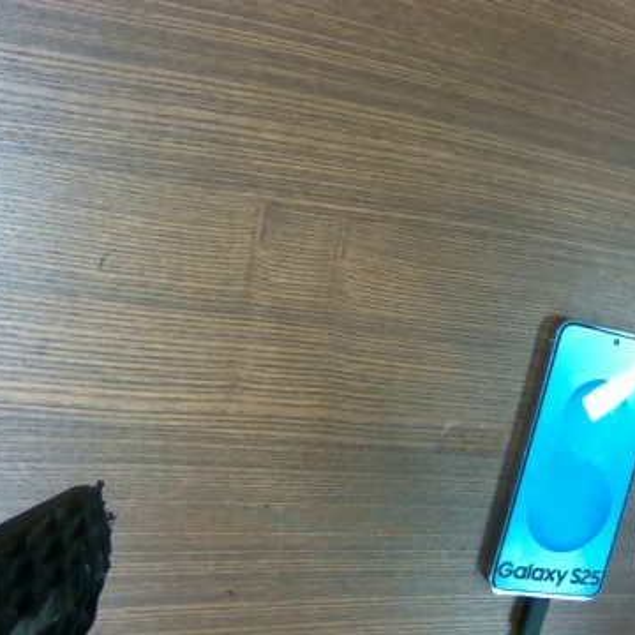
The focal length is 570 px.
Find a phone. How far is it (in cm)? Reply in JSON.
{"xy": [605, 369], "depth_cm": 29.5}
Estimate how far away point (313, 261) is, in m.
0.255
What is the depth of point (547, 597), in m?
0.305
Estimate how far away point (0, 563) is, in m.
0.070
